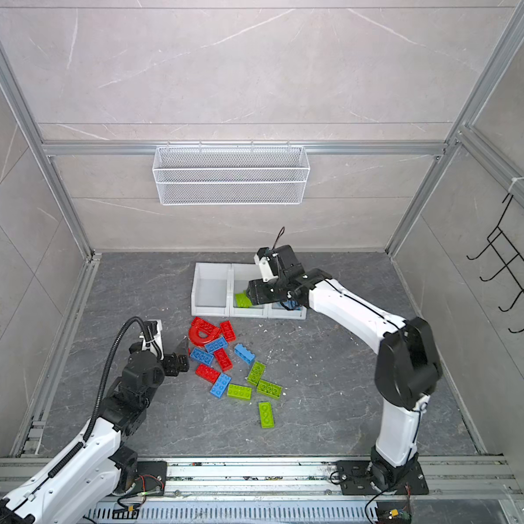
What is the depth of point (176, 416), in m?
0.846
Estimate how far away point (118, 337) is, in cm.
57.7
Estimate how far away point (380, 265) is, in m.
1.200
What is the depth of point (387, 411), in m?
0.588
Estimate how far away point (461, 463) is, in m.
0.789
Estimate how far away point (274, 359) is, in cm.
94.8
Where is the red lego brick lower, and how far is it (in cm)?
(208, 373), 90.1 cm
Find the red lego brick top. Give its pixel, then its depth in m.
(226, 327), 0.999 m
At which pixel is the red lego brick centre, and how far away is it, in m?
(220, 354), 0.936 m
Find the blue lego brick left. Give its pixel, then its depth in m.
(201, 356), 0.933 m
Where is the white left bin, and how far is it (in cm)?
(210, 295), 108.8 cm
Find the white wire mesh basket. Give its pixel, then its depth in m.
(281, 180), 0.897 m
